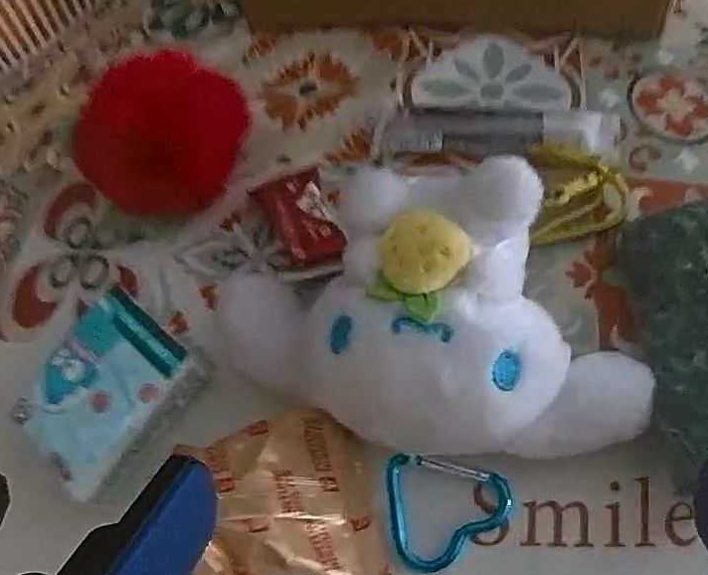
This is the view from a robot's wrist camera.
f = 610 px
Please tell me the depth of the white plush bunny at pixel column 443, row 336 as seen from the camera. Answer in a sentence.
The white plush bunny at pixel column 443, row 336 lies at roughly 171 mm from the camera.
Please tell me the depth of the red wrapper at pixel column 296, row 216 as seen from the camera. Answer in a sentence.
The red wrapper at pixel column 296, row 216 lies at roughly 243 mm from the camera.
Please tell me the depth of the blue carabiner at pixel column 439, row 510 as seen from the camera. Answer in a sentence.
The blue carabiner at pixel column 439, row 510 lies at roughly 198 mm from the camera.
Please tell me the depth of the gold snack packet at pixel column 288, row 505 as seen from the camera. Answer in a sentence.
The gold snack packet at pixel column 288, row 505 lies at roughly 182 mm from the camera.
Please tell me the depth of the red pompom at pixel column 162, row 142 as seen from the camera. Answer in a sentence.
The red pompom at pixel column 162, row 142 lies at roughly 231 mm from the camera.
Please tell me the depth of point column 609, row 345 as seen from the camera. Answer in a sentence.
Point column 609, row 345 lies at roughly 213 mm from the camera.
